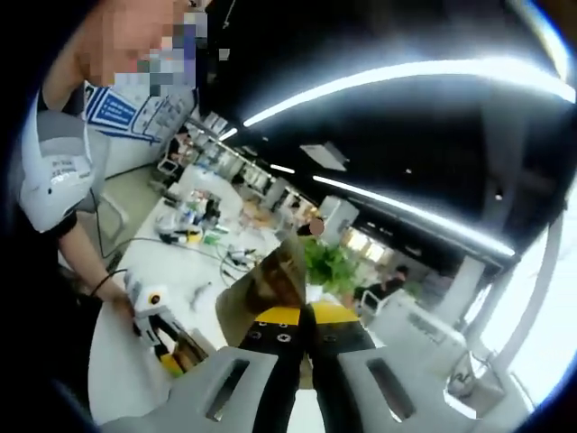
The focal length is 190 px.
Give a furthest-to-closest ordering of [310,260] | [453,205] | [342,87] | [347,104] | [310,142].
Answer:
[310,142], [453,205], [347,104], [342,87], [310,260]

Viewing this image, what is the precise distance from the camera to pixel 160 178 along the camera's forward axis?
10.870 ft

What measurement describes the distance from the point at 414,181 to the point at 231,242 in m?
3.296

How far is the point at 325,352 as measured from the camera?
0.066 meters

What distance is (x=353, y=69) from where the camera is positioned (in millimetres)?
1708

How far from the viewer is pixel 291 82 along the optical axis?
2.474 m

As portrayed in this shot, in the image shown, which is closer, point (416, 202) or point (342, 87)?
point (342, 87)

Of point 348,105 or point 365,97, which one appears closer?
point 365,97

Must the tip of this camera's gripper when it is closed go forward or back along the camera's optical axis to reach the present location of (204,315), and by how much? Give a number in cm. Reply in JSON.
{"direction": "forward", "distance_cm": 29.8}

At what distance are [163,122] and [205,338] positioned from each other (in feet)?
15.457

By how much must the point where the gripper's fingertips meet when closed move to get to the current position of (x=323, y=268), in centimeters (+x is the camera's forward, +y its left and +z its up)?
(76.2, -8.2, -19.0)

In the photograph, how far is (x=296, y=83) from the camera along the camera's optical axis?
2455mm

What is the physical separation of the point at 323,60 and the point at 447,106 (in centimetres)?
157.7

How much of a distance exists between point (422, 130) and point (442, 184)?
45.52 inches

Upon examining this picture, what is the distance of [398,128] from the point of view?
225.7 centimetres

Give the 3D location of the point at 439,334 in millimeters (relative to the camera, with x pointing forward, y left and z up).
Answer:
(1868, -1986, -1717)

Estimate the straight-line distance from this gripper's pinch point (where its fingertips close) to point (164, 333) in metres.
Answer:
0.401

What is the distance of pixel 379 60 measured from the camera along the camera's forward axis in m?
1.397

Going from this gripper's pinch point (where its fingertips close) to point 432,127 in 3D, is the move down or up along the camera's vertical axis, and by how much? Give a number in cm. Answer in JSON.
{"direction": "up", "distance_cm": 117.7}

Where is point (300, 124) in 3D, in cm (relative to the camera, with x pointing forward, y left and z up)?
(366.6, 6.2, 191.4)

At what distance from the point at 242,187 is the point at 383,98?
430.9 cm

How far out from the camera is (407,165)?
9.336 feet

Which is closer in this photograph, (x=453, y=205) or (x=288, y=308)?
(x=288, y=308)

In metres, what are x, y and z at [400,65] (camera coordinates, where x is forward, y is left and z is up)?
(1.039, -0.791, 1.236)

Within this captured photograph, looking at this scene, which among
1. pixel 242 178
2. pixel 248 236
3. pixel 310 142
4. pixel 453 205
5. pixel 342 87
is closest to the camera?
pixel 248 236

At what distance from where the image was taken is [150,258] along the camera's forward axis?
45.6cm

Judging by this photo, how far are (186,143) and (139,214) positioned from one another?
1.717 meters
